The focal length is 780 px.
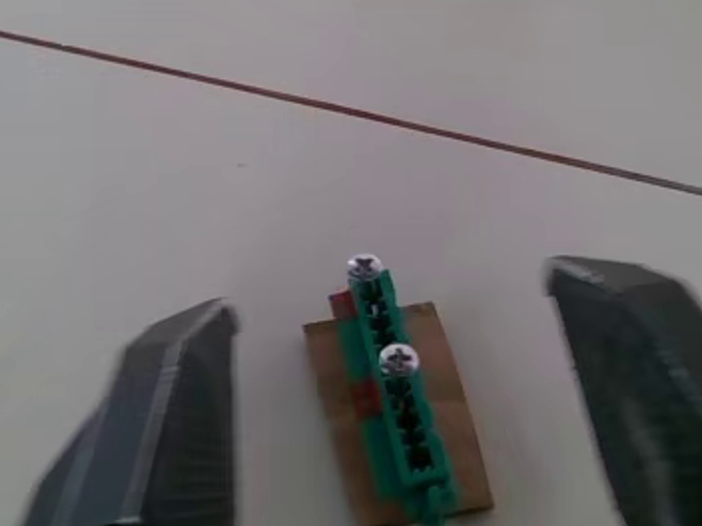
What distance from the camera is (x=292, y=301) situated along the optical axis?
167 millimetres

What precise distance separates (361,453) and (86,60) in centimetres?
14.0

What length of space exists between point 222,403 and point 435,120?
0.131 m

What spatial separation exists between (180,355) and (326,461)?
0.076 meters

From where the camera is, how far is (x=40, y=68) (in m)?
0.216

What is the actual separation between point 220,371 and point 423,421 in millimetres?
58

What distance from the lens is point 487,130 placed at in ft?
0.661

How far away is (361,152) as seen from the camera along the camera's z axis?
0.195m

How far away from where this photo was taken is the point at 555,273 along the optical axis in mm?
105

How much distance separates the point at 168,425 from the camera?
0.070 m

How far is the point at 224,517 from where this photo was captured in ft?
0.260

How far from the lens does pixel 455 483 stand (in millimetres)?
141

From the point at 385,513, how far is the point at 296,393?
3.0cm

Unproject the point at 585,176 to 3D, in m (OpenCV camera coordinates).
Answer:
(0.057, -0.021, 0.192)

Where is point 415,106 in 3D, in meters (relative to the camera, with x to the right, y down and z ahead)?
(0.017, -0.041, 0.206)

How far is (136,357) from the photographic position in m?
0.079

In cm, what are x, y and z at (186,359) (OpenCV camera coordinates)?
(-1.7, 1.0, 7.9)
